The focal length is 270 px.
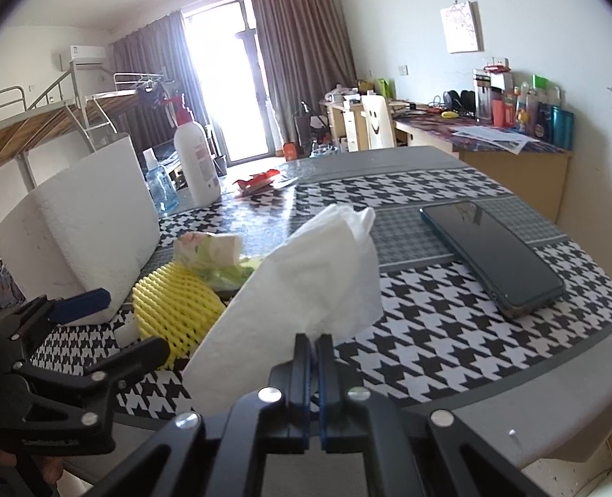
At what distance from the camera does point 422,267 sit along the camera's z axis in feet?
0.703

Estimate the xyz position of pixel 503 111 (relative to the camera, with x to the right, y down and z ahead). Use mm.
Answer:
(758, -560, 746)

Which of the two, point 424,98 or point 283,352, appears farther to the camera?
point 424,98

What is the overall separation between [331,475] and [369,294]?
94 mm

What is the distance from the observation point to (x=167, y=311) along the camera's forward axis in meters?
0.186

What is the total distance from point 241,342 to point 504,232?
0.251m

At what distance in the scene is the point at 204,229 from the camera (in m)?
0.358

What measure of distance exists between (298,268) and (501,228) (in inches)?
8.76

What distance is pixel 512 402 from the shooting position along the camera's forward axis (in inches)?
3.98

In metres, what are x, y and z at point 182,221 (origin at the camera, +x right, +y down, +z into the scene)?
(-0.199, -0.047, 0.405)

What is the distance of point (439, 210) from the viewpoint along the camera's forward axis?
0.262 m

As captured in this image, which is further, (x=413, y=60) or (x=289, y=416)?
(x=413, y=60)

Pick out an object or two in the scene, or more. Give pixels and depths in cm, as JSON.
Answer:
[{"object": "white tissue", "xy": [308, 280], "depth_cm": 12.6}, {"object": "red wrapper", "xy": [259, 180], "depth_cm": 42.6}, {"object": "white bottle", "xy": [195, 161], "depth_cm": 39.2}, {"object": "dark phone", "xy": [493, 258], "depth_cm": 18.6}]

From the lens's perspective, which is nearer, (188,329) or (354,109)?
(188,329)

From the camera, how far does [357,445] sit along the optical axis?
0.196 feet

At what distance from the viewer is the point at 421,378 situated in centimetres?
13.4

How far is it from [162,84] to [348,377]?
3.545 metres

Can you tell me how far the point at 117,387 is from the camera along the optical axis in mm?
92
